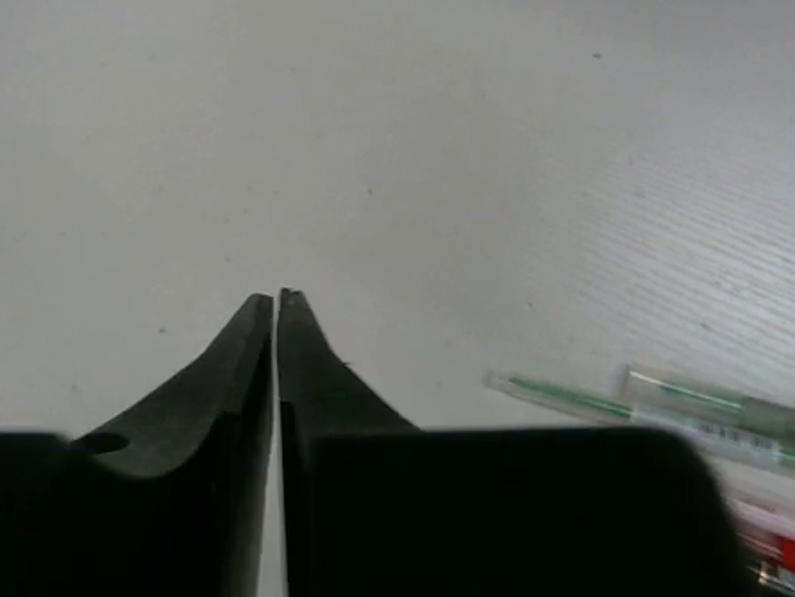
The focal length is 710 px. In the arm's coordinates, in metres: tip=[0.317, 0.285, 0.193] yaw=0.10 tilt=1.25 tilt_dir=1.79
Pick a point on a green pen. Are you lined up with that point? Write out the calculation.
Green pen: at (724, 442)
Spot straight below the gripper: (430, 389)
Gap right in the picture ≈ 0.105 m
Gap up in the picture ≈ -0.025 m
Picture right, in the arm's axes = (cos(yaw), sin(yaw)) = (cos(0.10), sin(0.10)) = (0.995, 0.100)
Picture up, in the arm's axes = (-sin(yaw), cos(yaw)) = (-0.100, 0.995)
Move = gap right × picture right + gap up × picture up = 0.105 × (0.995, 0.100) + (-0.025) × (-0.100, 0.995) = (0.107, -0.014) m
New position = tip + move = (0.317, 0.285) + (0.107, -0.014) = (0.424, 0.271) m
Distance to move = √(0.107² + (-0.014)²) = 0.108 m
Lined up (within 0.02 m)? 0.108 ≥ 0.02, so no
